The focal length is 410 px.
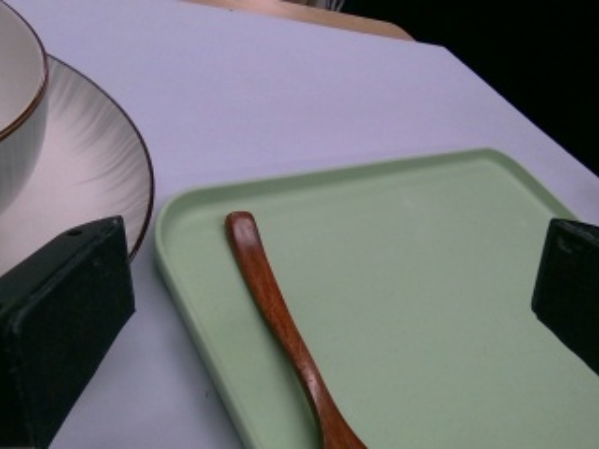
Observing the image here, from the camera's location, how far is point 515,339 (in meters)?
0.250

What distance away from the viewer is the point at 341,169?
27.1 centimetres

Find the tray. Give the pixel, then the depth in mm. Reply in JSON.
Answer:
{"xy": [437, 272], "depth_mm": 261}

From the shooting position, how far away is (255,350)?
0.572ft

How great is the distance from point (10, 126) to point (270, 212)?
143mm

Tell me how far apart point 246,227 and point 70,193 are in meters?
0.082

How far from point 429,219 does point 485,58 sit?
2.972ft

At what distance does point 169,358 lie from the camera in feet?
0.522

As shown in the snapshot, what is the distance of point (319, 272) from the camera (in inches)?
8.62

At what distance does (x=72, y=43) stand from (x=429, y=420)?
0.999ft

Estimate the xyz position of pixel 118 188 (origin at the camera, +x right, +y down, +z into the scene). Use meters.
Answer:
(-0.080, -0.016, 0.177)

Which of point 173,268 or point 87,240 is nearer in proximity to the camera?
point 87,240

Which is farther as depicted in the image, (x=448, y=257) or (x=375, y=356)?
(x=448, y=257)

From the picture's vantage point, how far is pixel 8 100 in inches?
5.60

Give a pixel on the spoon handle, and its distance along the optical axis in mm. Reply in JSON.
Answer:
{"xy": [268, 300], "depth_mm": 186}

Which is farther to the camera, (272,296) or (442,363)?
(442,363)

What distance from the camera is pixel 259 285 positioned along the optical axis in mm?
190

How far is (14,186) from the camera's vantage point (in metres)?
0.120

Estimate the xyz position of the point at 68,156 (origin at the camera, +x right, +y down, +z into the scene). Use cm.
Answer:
(-10.8, -3.2, 18.6)
